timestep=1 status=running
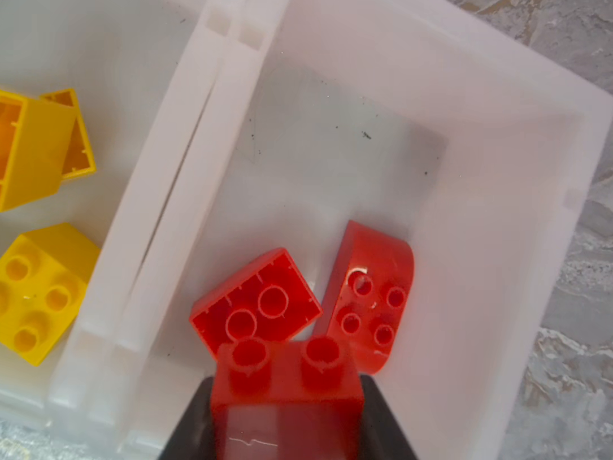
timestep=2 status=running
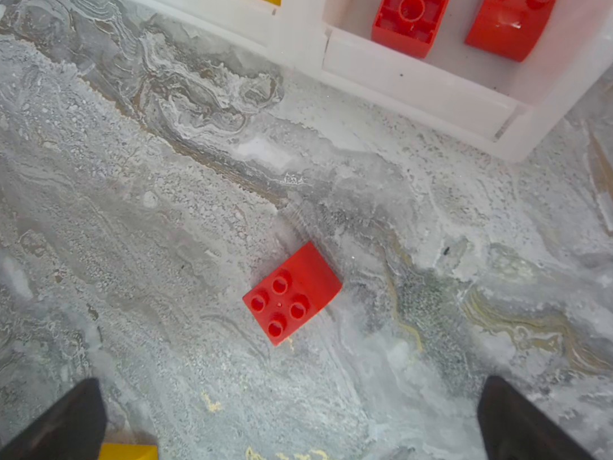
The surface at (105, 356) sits 260 mm from the camera.
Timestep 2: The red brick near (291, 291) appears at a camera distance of 218 mm.
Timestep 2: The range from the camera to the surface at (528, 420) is 84 mm.
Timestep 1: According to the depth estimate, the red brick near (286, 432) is 82 mm from the camera.
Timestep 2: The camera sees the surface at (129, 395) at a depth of 260 mm.
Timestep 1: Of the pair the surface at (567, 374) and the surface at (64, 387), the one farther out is the surface at (567, 374).
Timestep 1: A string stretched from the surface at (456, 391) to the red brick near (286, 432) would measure 80 mm.
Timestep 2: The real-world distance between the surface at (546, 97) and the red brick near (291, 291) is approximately 148 mm.
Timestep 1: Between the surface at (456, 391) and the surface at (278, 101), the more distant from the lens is the surface at (278, 101).
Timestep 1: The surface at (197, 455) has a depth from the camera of 78 mm.
